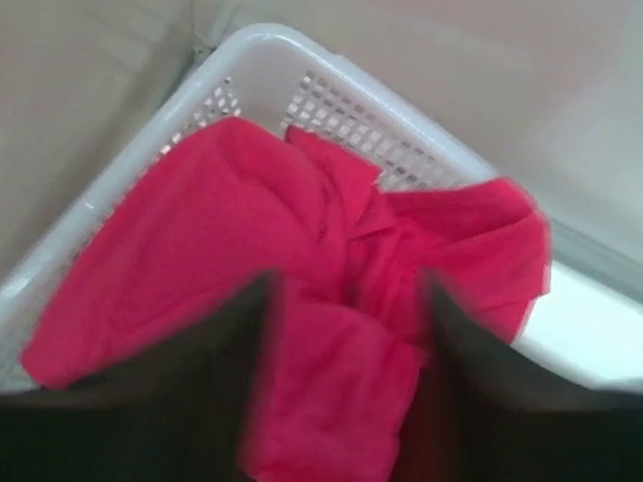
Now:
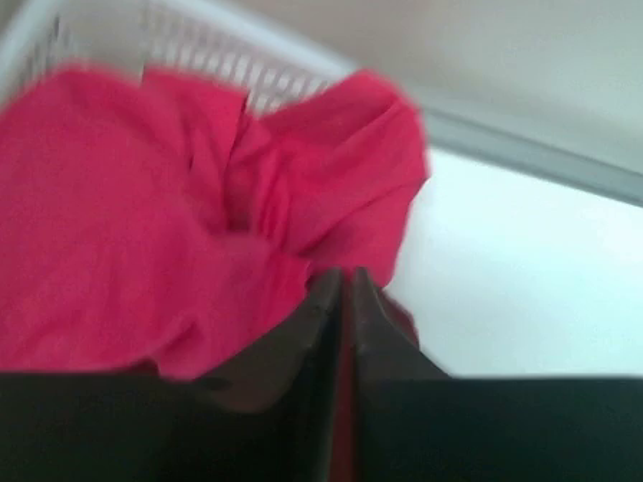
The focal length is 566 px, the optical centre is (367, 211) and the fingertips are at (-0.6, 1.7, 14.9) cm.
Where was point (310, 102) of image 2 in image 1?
[443, 194]
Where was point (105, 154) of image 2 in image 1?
[248, 211]
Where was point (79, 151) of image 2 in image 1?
[223, 204]
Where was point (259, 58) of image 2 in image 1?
[400, 142]
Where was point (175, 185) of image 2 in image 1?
[302, 251]
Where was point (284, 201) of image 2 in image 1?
[395, 282]
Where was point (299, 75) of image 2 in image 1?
[436, 166]
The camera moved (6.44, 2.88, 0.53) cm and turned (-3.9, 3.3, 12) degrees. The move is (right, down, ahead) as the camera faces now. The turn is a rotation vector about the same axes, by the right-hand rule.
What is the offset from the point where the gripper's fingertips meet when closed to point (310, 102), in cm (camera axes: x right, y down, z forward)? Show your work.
Same point in image 1: (443, 194)
Lens distortion: small
Corrected for the turn = (443, 194) rotated by (3.9, -3.3, -12) degrees = (401, 144)
Shift in x = 401 - 310 = 91 px
Pixels from centre = 401 - 367 = 34 px
Depth = (focal length × move right - pixels from centre × move ahead) / shift = (566 × 6.44 - 34 × 0.53) / 91 = (3645.04 - 18.02) / 91 = 3627.02 / 91 = 39.9 cm
Right of the camera = (x - centre x) × depth / focal length = (310 - 367) × 39.9 / 566 = -4.0 cm
Down from the camera = (y - centre y) × depth / focal length = (102 - 211) × 39.9 / 566 = -7.7 cm
From the fingertips = (right, down, depth) - fingertips = (-4.0, -7.7, 39.9) - (-0.6, 1.7, 14.9) = (-3.4, -9.4, 25.0) cm
Between the fingers? no
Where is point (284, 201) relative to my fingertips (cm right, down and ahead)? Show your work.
Same point in image 1: (395, 282)
Lens distortion: small
Corrected for the turn = (395, 282) rotated by (3.9, -3.3, -12) degrees = (373, 239)
Shift in x = 373 - 284 = 89 px
Pixels from centre = 373 - 367 = 6 px
Depth = (focal length × move right - pixels from centre × move ahead) / shift = (566 × 6.44 - 6 × 0.53) / 89 = (3645.04 - 3.18) / 89 = 3641.86 / 89 = 40.9 cm
Right of the camera = (x - centre x) × depth / focal length = (284 - 367) × 40.9 / 566 = -6.0 cm
Down from the camera = (y - centre y) × depth / focal length = (201 - 211) × 40.9 / 566 = -0.7 cm
From the fingertips = (right, down, depth) - fingertips = (-6.0, -0.7, 40.9) - (-0.6, 1.7, 14.9) = (-5.4, -2.4, 26.0) cm
Between the fingers? no
